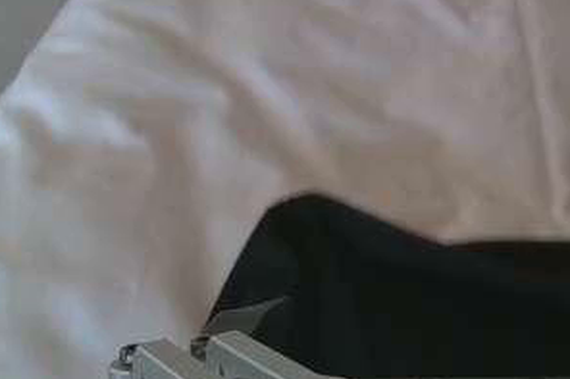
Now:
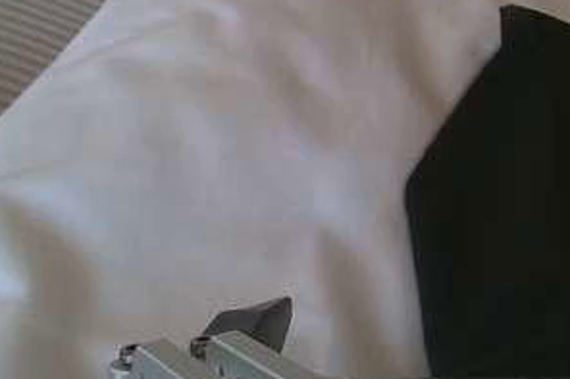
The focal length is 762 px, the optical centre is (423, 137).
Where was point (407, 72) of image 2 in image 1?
[180, 301]
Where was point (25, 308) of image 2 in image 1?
out of view
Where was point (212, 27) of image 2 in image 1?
out of view
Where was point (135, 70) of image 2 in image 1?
out of view
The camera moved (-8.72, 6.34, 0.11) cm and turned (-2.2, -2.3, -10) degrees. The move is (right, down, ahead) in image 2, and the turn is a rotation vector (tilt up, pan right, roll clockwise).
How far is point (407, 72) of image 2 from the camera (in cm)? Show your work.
Same point in image 1: (180, 301)
Lens distortion: small
With the camera's turn undone = (180, 301) rotated by (2.2, 2.3, 10) degrees = (193, 228)
Parallax in x = 193 - 407 = -214 px
Pixels from centre = 193 - 423 = -230 px
Depth = (focal length · move right - pixels from centre · move ahead) / parallax = (762 · (-8.72) - (-230) · 0.11) / (-214) = (-6644.64 - (-25.3)) / (-214) = -6619.34 / (-214) = 30.9 cm
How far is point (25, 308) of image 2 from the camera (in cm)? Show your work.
Same point in image 1: out of view, so can't triangulate
Depth by eye ≈ 20.8 cm
